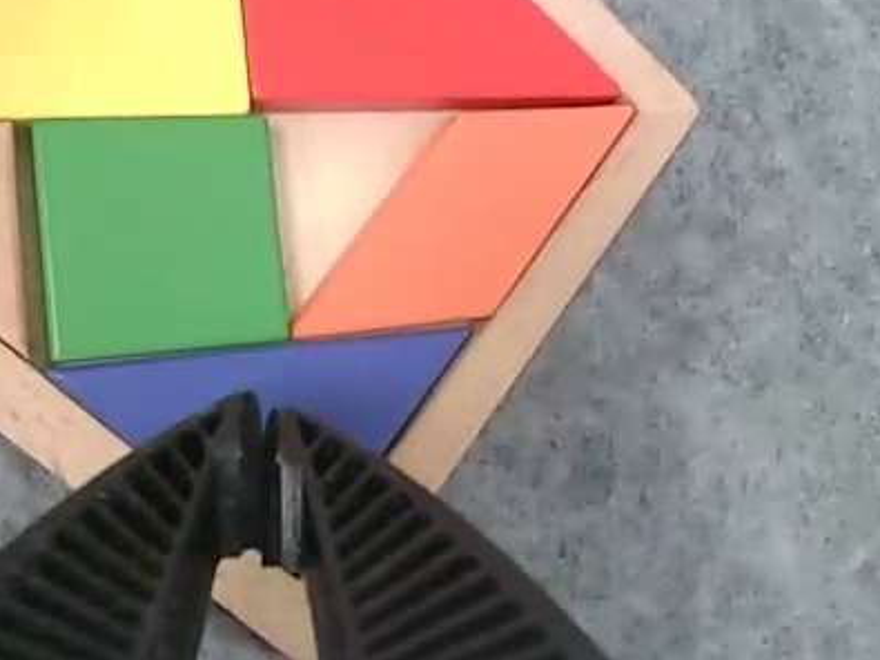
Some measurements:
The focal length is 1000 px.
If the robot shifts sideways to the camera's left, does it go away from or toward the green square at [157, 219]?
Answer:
toward
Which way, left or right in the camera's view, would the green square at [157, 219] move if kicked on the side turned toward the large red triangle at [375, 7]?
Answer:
left
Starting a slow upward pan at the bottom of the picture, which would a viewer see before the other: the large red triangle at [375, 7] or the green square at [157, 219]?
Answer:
the green square
